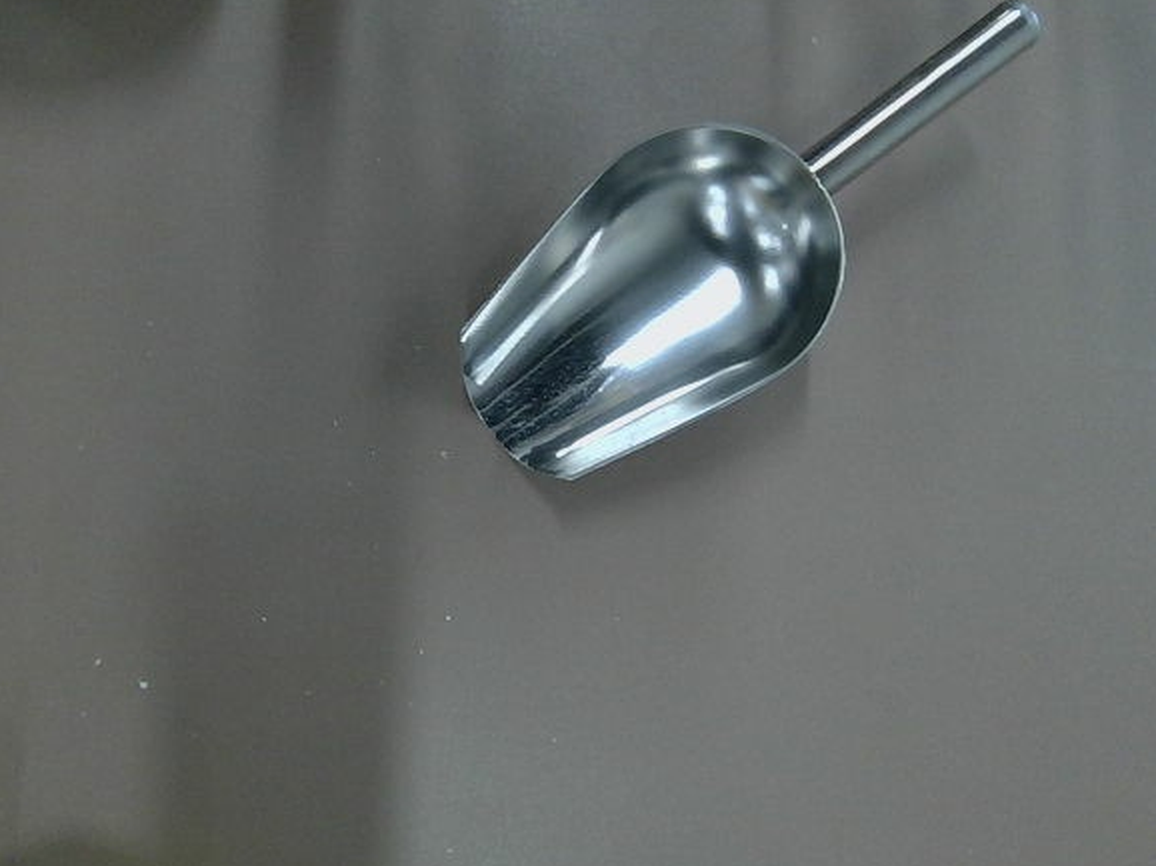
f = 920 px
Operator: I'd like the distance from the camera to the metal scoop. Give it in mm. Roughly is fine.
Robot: ~342 millimetres
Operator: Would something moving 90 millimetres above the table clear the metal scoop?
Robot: Yes
